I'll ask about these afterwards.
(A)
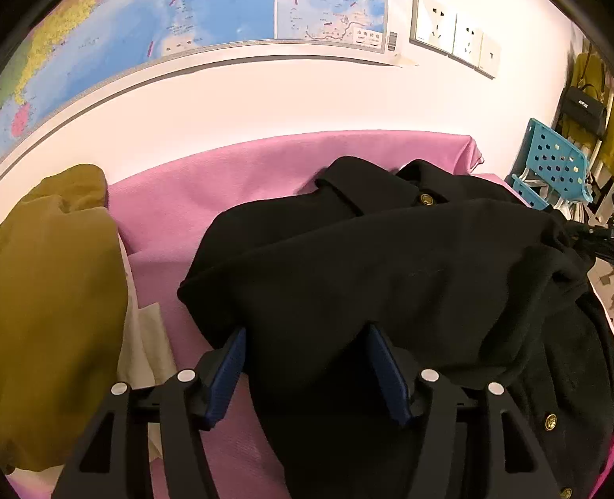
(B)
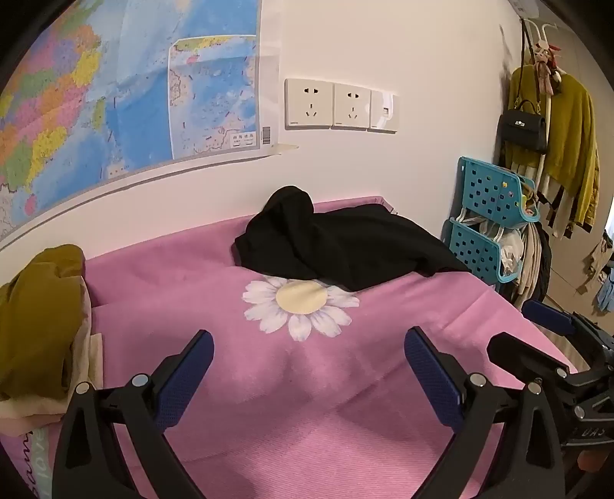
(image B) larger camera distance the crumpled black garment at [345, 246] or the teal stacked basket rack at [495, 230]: teal stacked basket rack
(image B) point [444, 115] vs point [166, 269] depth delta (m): 0.115
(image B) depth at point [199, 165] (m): 0.338
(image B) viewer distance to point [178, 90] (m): 0.234
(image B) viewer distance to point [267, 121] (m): 0.333
